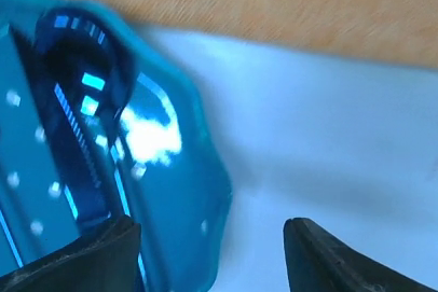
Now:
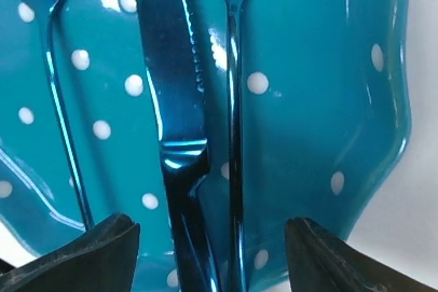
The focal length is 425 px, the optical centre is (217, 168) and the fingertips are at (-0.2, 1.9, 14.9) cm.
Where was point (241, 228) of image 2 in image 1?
[148, 279]
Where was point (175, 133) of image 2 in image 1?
[86, 216]
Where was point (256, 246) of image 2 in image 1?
[166, 287]
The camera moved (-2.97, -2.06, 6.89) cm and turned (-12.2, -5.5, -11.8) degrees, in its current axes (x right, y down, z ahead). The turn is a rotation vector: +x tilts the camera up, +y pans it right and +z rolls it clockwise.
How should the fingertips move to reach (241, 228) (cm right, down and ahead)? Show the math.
In image 1: (148, 279)
Lens distortion: small
Without the rotation = (148, 279) rotated by (12.2, 5.5, 11.8) degrees = (179, 174)
Disparity in x = 179 − 241 = -62 px
Pixels from centre = 179 − 217 = -38 px
Depth = (focal length × move right − pixels from centre × move ahead) / disparity = (425 × (-2.97) − (-38) × 6.89) / (-62) = (-1262.25 − (-261.82)) / (-62) = -1000.43 / (-62) = 16.1 cm
Right of the camera = (x − centre x) × depth / focal length = (241 − 217) × 16.1 / 425 = 0.9 cm
Down from the camera = (y − centre y) × depth / focal length = (228 − 168) × 16.1 / 425 = 2.3 cm
From the fingertips = (right, down, depth) − fingertips = (0.9, 2.3, 16.1) − (-0.2, 1.9, 14.9) = (1.1, 0.4, 1.2) cm
If I closed now, would that point be between the fingertips? maybe
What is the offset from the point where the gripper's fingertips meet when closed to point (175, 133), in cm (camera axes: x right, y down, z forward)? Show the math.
In image 1: (86, 216)
Lens distortion: small
Without the rotation = (86, 216) rotated by (12.2, 5.5, 11.8) degrees = (131, 102)
Disparity in x = 131 − 175 = -44 px
Pixels from centre = 131 − 217 = -86 px
Depth = (focal length × move right − pixels from centre × move ahead) / disparity = (425 × (-2.97) − (-86) × 6.89) / (-44) = (-1262.25 − (-592.54)) / (-44) = -669.71 / (-44) = 15.2 cm
Right of the camera = (x − centre x) × depth / focal length = (175 − 217) × 15.2 / 425 = -1.5 cm
Down from the camera = (y − centre y) × depth / focal length = (133 − 168) × 15.2 / 425 = -1.3 cm
From the fingertips = (right, down, depth) − fingertips = (-1.5, -1.3, 15.2) − (-0.2, 1.9, 14.9) = (-1.3, -3.2, 0.3) cm
If I closed now, would that point be between the fingertips? no
